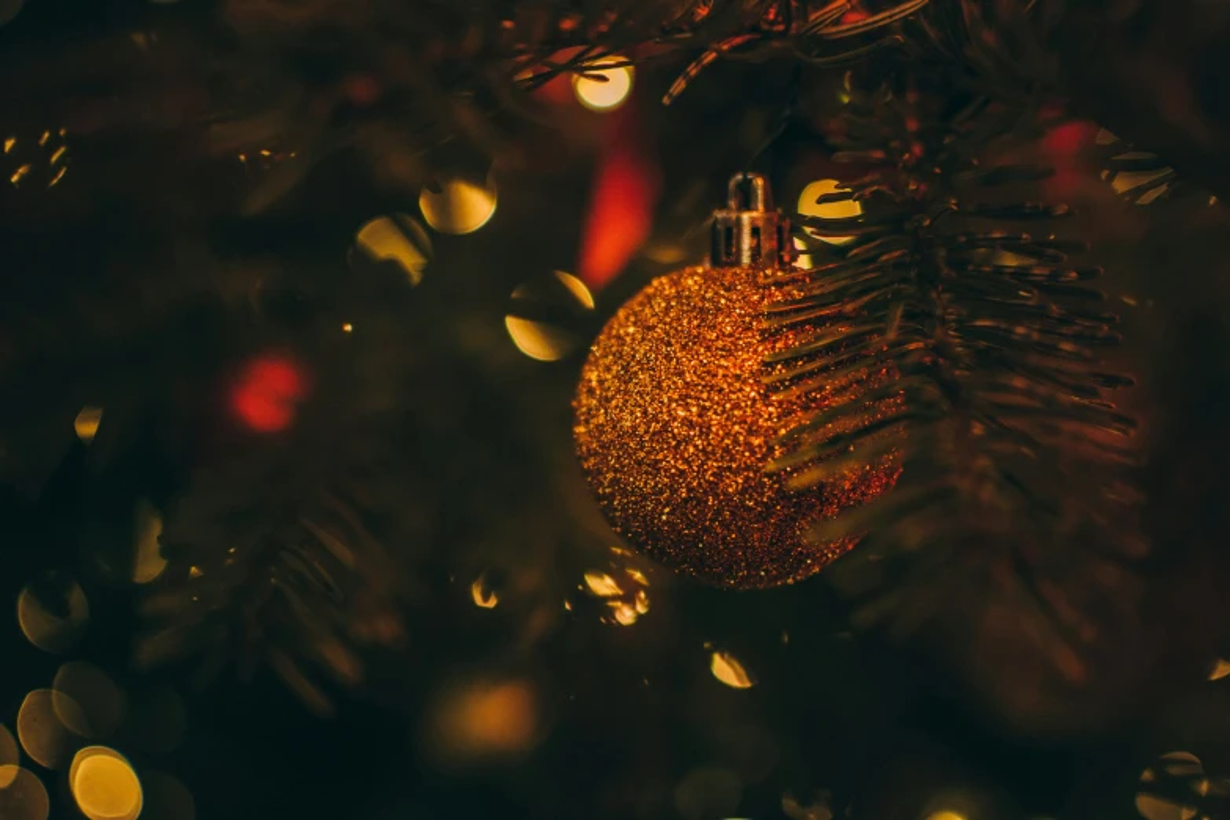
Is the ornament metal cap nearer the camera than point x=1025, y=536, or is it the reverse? Point x=1025, y=536.
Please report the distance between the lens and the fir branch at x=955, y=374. Around 7.8 inches.
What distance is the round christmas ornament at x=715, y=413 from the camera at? Around 8.7 inches.
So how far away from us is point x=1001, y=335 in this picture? Around 8.0 inches.
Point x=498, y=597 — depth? Around 13.1 inches.
